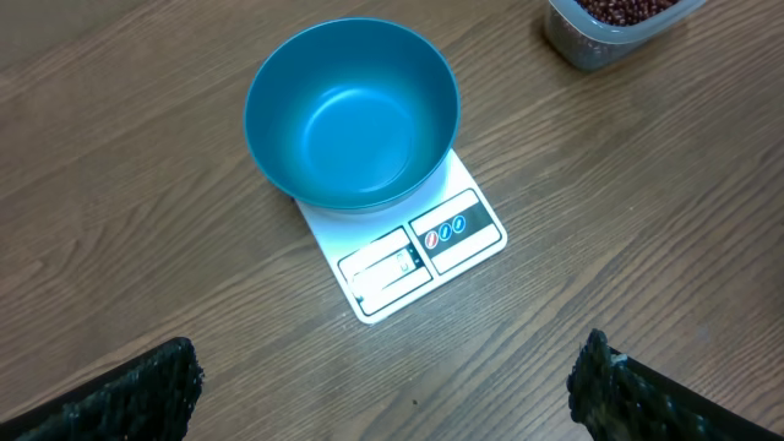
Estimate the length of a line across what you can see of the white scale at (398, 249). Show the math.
True size ~ 15.1 cm
Edges: (330, 266), (478, 188)
Apparent size = sqrt((478 - 330)**2 + (266 - 188)**2) = 167 px
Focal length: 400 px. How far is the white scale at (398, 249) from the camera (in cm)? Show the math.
Depth = focal length * true size / apparent size = 400 * 15.1 / 167 = 36.2 cm
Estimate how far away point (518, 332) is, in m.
0.34
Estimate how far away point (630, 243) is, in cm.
36.3
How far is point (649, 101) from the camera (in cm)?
40.6
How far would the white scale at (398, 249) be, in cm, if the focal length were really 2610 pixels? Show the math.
Depth = focal length * true size / apparent size = 2610 * 15.1 / 167 = 236.0 cm
